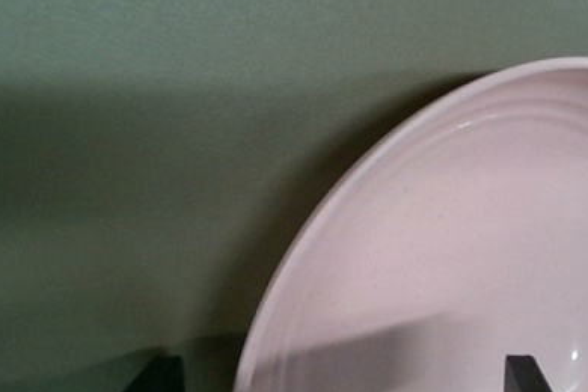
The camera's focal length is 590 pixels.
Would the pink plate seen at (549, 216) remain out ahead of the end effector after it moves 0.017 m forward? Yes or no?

yes

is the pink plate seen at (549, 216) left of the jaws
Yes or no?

no

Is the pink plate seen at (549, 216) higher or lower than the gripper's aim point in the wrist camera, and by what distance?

0.04 m up

